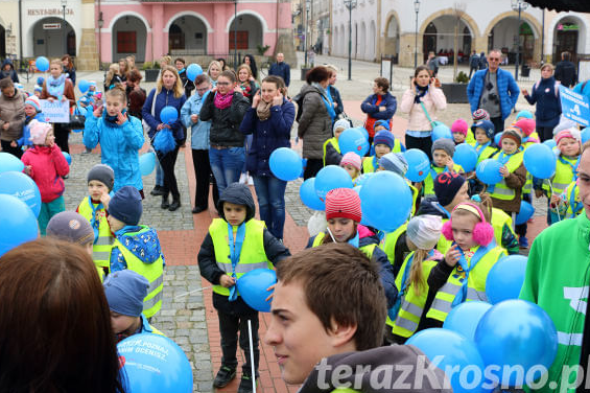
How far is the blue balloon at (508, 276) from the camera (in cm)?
301.0
